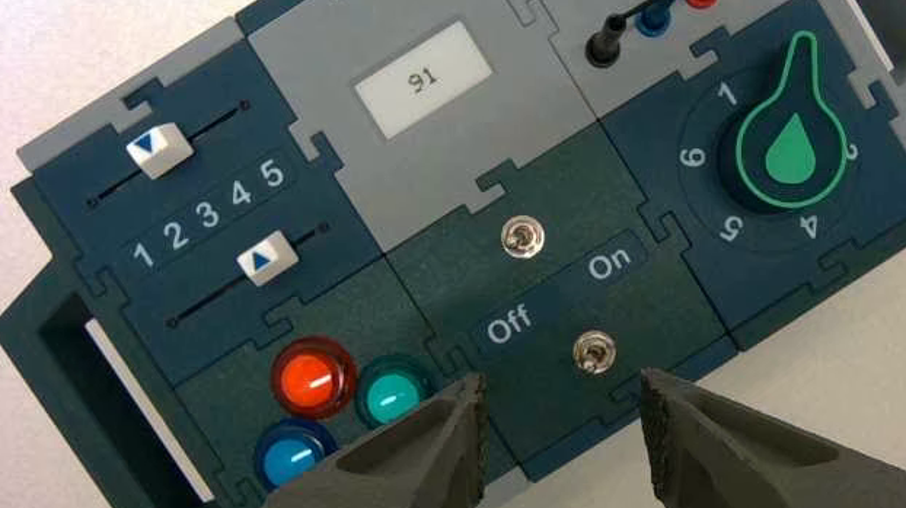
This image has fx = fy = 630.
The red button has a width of three centimetres.
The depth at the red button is twenty-four centimetres.
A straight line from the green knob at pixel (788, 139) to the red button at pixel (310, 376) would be twenty centimetres long.
